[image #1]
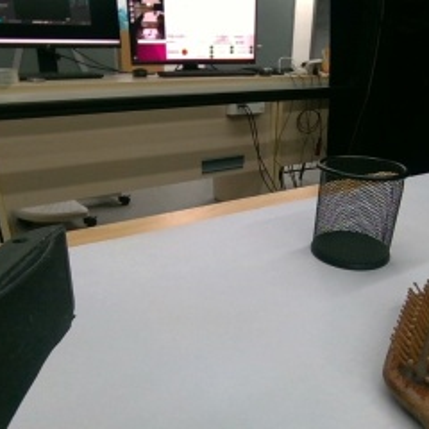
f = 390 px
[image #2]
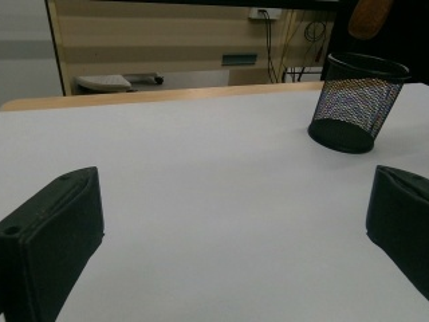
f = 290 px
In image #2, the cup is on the right.
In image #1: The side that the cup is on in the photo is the right.
